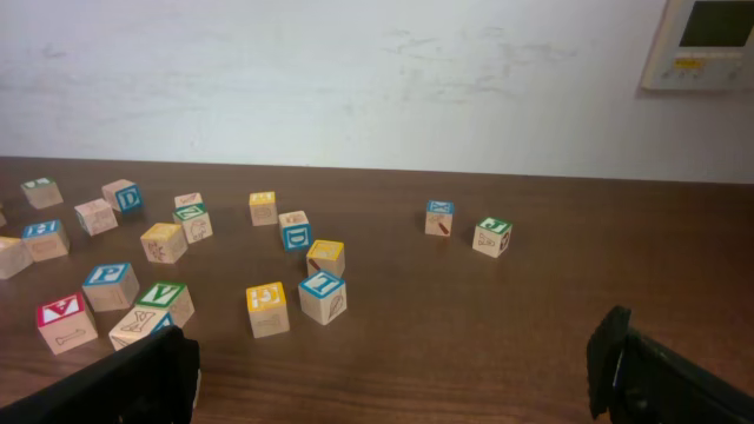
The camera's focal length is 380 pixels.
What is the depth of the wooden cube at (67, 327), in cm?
31.2
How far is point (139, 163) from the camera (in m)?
0.655
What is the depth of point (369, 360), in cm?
30.2
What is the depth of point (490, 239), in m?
0.422
